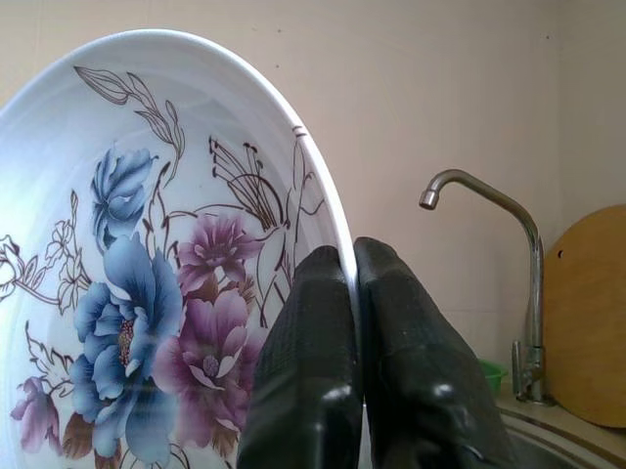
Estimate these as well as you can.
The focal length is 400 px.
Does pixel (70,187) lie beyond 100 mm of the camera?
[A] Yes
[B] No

A

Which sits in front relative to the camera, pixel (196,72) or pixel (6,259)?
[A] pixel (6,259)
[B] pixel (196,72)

B

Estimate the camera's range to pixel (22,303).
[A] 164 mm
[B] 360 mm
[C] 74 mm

A

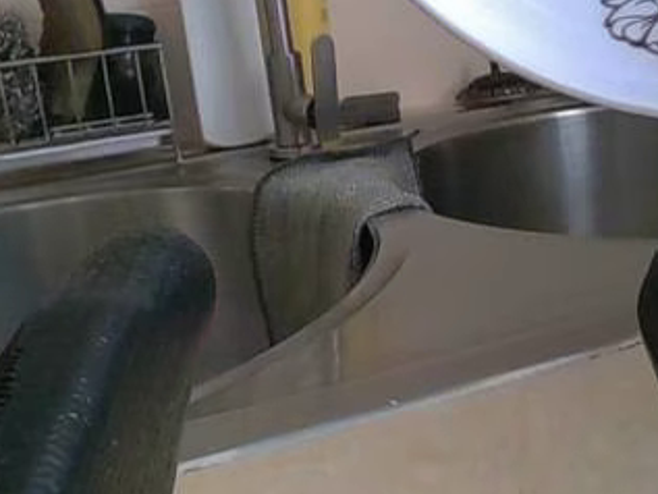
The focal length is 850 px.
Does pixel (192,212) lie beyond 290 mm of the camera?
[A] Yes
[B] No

A

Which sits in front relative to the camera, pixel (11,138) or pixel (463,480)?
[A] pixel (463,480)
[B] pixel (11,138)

A

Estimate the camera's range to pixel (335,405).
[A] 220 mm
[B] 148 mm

A

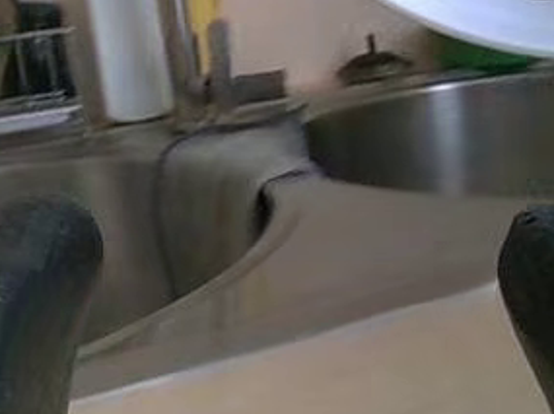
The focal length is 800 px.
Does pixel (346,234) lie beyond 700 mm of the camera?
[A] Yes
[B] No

B

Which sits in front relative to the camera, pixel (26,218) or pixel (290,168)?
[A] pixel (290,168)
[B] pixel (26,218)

B

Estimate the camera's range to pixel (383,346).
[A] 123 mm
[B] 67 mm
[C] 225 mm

C

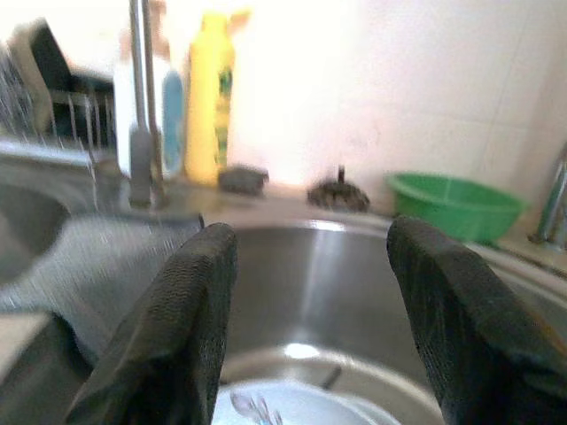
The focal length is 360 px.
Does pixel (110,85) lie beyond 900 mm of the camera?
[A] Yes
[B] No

B

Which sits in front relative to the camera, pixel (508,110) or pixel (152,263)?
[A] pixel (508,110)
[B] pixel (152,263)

B

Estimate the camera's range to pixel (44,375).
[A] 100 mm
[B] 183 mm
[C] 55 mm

B

